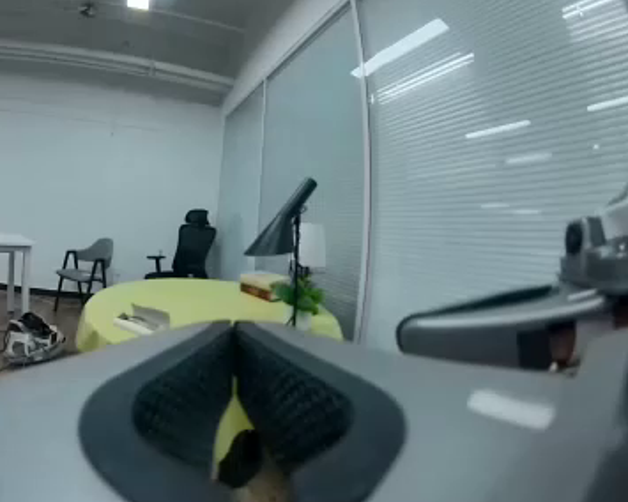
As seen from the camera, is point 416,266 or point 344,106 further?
point 344,106

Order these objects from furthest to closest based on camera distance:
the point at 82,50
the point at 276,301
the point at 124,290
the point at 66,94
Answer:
the point at 66,94 > the point at 82,50 > the point at 276,301 > the point at 124,290

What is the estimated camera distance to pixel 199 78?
8.000 ft

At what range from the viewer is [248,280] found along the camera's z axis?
1357 millimetres

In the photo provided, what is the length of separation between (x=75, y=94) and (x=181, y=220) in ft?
6.871

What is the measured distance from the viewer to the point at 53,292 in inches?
83.11

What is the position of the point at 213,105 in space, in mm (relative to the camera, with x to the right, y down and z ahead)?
(-1248, -1911, 2964)

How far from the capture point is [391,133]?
1.126 metres

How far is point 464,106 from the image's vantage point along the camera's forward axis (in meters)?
0.853

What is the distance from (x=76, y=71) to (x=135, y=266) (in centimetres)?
259.6

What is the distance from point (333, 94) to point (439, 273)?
1.078 m

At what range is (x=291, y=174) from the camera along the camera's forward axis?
1.748m

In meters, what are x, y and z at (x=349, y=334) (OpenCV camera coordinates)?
(0.174, 0.397, 1.329)

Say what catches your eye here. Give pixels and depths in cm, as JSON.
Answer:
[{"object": "case", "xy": [142, 315], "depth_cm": 75.6}]

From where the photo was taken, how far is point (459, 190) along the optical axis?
920 millimetres

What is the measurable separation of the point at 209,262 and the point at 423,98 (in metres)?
2.831

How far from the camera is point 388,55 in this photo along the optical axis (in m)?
1.070

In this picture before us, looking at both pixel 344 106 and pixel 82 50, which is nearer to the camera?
pixel 344 106
